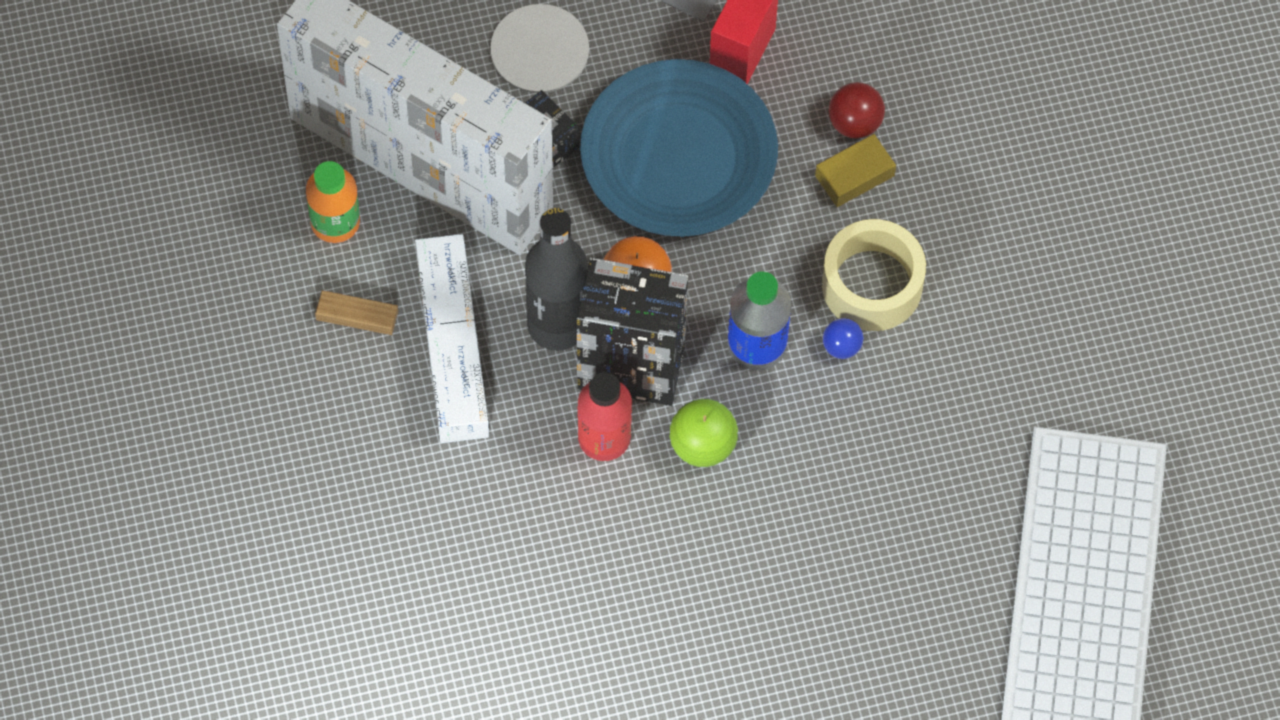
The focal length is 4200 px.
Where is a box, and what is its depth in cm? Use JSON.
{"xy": [451, 338], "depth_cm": 410.6}
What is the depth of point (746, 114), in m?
4.237
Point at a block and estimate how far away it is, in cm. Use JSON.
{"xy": [855, 170], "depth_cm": 419.9}
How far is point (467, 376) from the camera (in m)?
4.090
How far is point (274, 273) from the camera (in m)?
4.177
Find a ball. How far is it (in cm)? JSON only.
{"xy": [843, 338], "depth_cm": 411.3}
